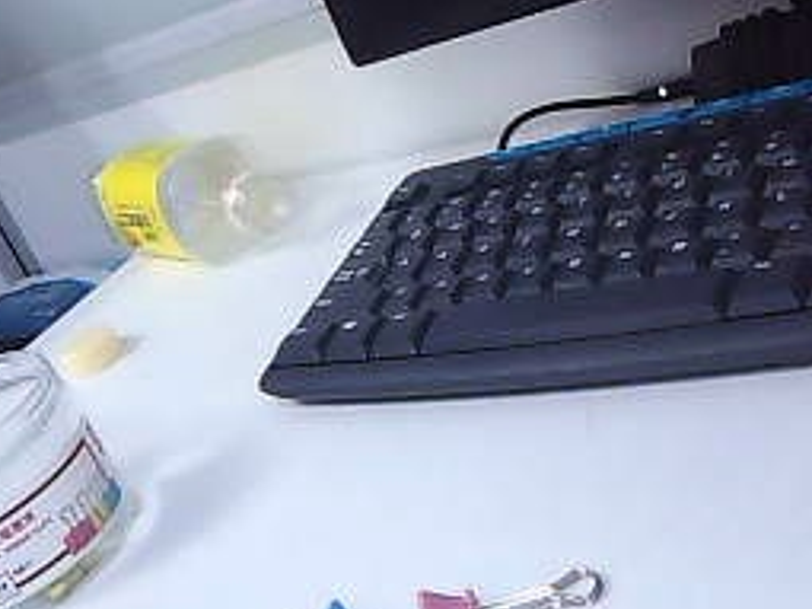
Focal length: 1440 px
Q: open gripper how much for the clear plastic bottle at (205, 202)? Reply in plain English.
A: The clear plastic bottle at (205, 202) measures 0.059 meters across.
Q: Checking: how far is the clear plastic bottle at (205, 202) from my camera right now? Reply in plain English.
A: The picture puts the clear plastic bottle at (205, 202) at a depth of 0.740 meters.
